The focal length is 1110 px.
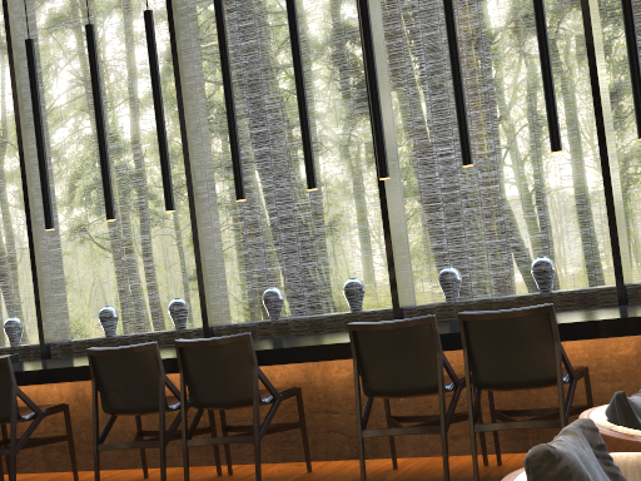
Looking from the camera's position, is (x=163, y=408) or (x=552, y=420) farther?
(x=163, y=408)

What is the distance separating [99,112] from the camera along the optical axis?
7.06 m

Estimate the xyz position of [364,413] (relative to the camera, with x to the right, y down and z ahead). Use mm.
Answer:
(223, 873, 5573)

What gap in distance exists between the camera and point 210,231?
26.8 ft

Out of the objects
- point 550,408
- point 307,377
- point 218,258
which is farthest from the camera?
point 218,258

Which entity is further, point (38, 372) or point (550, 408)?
point (38, 372)

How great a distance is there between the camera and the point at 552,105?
231 inches

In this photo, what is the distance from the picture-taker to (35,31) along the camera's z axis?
8.79 meters

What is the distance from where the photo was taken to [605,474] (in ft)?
7.79

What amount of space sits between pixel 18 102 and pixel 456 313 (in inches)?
155

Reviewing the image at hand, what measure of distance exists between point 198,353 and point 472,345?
149 cm

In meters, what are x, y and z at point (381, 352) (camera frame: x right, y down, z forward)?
(0.30, 0.55, 5.46)

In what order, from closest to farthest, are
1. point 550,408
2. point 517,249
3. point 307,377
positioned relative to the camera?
point 550,408
point 307,377
point 517,249

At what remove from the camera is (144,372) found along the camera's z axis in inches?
238

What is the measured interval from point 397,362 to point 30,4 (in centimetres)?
496

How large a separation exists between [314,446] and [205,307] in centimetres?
198

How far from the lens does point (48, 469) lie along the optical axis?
7.26 m

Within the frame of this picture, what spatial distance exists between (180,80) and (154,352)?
283 centimetres

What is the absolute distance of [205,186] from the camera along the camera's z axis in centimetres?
818

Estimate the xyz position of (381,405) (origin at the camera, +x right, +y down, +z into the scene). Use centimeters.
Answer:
(34, 93, 629)

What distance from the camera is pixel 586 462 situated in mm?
2249

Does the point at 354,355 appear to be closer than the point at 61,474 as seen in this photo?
Yes

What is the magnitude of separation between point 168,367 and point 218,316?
71.5 inches
